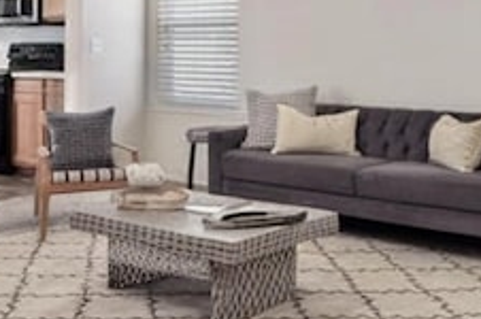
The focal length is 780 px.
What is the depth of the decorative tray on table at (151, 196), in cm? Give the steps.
Opposite edges: (114, 199), (188, 198)
Actual span ≈ 34.3 cm
Apparent span = √((188 - 114)² + (199 - 198)²) = 74 px
Depth = focal length · actual span / apparent span = 780 · 34.3 / 74 = 361.5 cm
